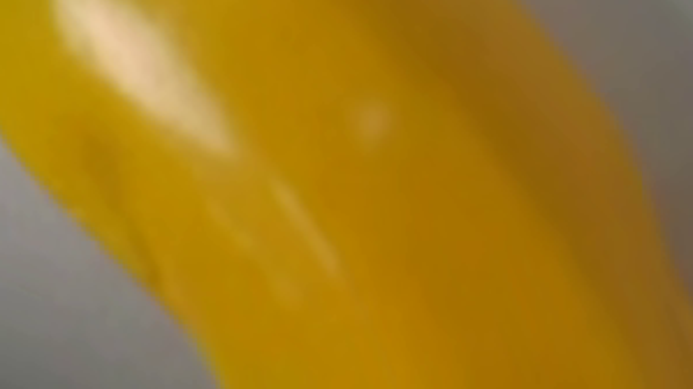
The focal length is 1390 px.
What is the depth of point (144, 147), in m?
0.086
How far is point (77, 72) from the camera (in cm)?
8.7
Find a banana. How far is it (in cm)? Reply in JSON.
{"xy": [448, 329], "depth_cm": 8.4}
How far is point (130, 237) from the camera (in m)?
0.092
